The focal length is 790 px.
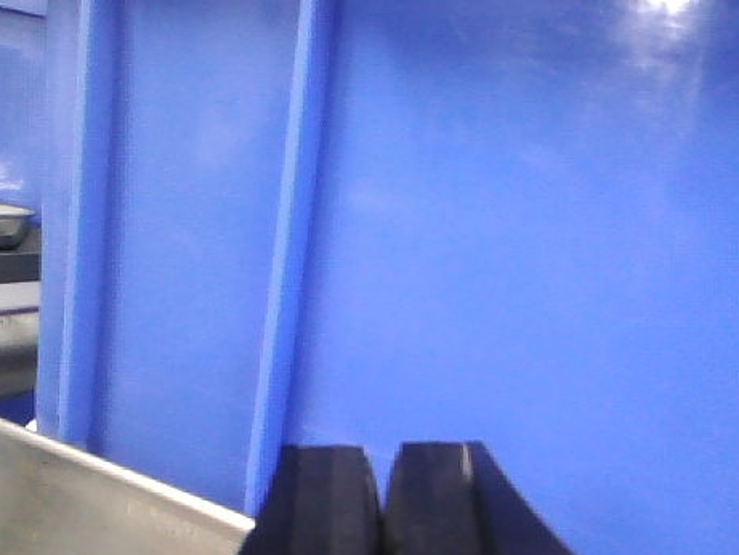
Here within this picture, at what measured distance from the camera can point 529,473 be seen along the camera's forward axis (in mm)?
179

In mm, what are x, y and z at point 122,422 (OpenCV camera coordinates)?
(-74, 44, 239)

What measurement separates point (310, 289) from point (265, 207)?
0.075 ft

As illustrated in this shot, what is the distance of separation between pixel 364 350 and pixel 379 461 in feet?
0.12

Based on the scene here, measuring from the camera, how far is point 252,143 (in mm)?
190

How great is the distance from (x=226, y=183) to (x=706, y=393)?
0.392 feet

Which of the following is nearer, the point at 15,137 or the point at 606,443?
the point at 606,443

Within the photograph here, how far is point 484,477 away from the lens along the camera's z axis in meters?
0.10

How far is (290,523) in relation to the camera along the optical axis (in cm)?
9.2

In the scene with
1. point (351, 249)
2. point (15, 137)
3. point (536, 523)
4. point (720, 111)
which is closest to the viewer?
point (536, 523)

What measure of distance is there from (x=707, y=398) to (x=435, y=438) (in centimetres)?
6.1

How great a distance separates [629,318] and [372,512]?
0.09 meters

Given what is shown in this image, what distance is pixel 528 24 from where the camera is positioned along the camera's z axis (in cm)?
16.2

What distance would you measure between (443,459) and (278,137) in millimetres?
103

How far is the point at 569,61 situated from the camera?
161 millimetres

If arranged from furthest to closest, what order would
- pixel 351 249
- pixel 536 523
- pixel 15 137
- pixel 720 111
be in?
pixel 15 137, pixel 351 249, pixel 720 111, pixel 536 523

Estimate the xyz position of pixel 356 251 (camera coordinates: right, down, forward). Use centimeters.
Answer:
(-0.3, -0.6, 19.3)

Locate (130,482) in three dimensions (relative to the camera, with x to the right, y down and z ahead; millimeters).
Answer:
(-63, 54, 212)

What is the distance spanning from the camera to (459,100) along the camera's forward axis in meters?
0.17

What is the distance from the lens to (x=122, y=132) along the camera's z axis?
209mm

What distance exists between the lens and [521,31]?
163 millimetres

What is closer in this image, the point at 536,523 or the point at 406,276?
the point at 536,523

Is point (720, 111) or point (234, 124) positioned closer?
point (720, 111)
